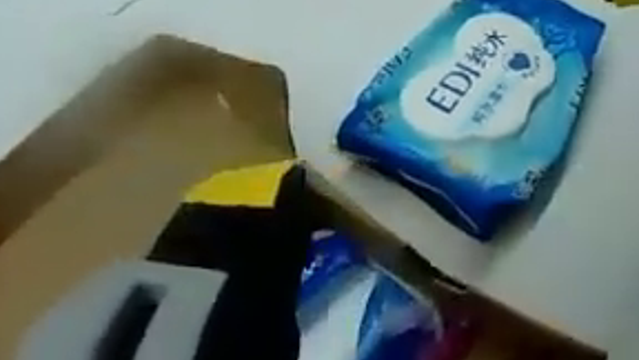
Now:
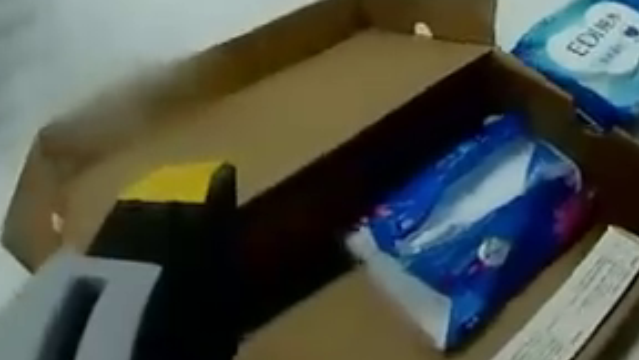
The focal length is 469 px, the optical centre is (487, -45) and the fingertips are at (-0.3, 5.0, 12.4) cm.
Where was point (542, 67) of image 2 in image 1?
[388, 148]
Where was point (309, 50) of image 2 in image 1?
[99, 147]
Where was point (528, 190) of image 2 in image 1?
out of view
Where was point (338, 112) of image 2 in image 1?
[125, 228]
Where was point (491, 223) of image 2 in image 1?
out of view
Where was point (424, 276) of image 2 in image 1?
out of view
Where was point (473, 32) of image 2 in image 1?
[269, 125]
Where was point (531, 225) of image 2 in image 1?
out of view
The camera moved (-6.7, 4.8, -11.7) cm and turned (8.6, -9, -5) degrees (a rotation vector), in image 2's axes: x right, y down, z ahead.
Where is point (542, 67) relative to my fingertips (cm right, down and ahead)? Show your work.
In image 1: (388, 148)
Lens distortion: significant, but it mostly cancels in the depth
Corrected for the turn = (388, 148) rotated by (-8.6, 9, 5) degrees = (438, 223)
Shift in y = 223 - 67 = 156 px
Pixels from centre = 223 - (-45) = 268 px
Depth = (focal length × move down - pixels from centre × move ahead) / shift = (469 × 4.8 - 268 × (-11.7)) / 156 = (2251.2 - (-3135.6)) / 156 = 5386.8 / 156 = 34.5 cm
Right of the camera ≈ 4.2 cm
Down from the camera ≈ 8.5 cm
Offset = (right, down, depth) - fingertips = (4.2, 8.5, 34.5) - (-0.3, 5.0, 12.4) = (4.5, 3.5, 22.1) cm
Between the fingers? no
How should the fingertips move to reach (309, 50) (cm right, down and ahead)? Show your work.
In image 1: (99, 147)
Lens distortion: too large to triangulate
Depth by eye ≈ 35.3 cm
Right of the camera ≈ -14.3 cm
Down from the camera ≈ 7.6 cm
Offset = (right, down, depth) - fingertips = (-14.3, 7.6, 35.3) - (-0.3, 5.0, 12.4) = (-14.0, 2.6, 22.9) cm
Between the fingers? no
